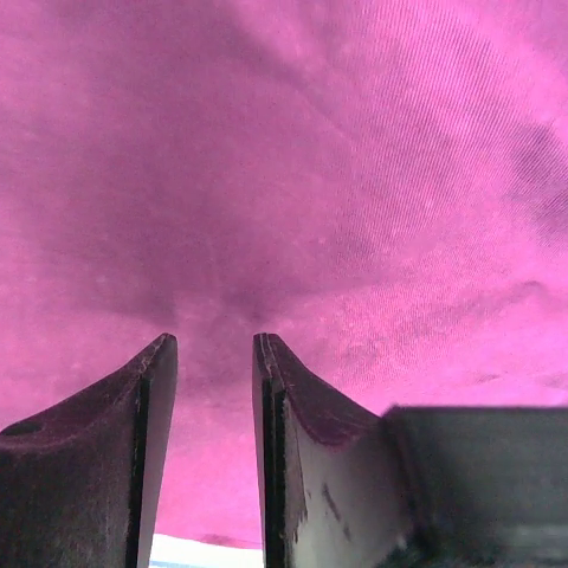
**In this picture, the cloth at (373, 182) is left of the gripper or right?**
Right

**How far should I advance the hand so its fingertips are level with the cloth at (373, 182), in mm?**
About 18 mm

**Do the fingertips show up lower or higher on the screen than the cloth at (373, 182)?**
Lower

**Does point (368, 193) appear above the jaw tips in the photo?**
Yes

